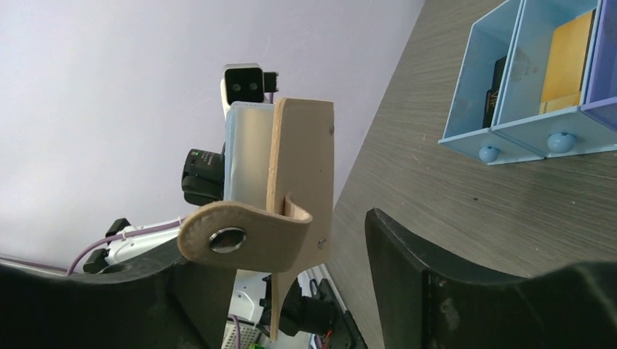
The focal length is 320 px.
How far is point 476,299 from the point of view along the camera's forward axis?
2.01 inches

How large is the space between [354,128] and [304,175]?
2.349ft

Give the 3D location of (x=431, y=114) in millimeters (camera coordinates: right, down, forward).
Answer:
(209, -105, 542)

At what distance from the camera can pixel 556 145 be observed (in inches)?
10.61

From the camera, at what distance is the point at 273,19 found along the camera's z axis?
739 millimetres

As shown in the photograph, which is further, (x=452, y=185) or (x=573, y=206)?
(x=452, y=185)

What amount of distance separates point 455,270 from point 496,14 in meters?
0.407

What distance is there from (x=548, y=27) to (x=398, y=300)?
373 millimetres

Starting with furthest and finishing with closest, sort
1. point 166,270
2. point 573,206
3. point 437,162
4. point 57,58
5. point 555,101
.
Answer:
point 57,58, point 437,162, point 555,101, point 573,206, point 166,270

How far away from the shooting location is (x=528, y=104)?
31.1 centimetres

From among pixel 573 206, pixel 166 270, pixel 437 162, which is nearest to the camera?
pixel 166 270

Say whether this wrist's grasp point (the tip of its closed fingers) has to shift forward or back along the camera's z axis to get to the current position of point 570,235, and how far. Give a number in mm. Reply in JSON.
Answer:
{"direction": "forward", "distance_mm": 125}

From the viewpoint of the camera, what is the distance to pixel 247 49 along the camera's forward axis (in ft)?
2.435

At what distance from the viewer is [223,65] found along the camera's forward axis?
29.10 inches

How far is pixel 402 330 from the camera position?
9.0 cm

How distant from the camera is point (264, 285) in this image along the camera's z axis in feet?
1.823

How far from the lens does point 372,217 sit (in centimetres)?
13.1

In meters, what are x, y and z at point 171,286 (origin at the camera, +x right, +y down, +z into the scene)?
(-0.032, 0.025, 0.071)

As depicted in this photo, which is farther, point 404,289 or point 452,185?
point 452,185

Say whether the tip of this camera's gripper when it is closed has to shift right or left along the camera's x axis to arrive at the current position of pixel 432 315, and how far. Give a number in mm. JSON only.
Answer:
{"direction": "right", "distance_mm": 30}

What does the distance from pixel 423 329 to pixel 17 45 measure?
0.917m

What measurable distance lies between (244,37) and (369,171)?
1.399 ft

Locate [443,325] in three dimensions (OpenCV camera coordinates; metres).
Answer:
(0.027, 0.031, 0.064)

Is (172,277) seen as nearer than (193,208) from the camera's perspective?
Yes

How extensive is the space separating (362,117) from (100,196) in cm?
68.2

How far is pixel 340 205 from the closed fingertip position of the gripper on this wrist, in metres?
0.629

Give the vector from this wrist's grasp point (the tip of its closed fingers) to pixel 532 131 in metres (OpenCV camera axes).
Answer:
(0.202, -0.056, 0.129)
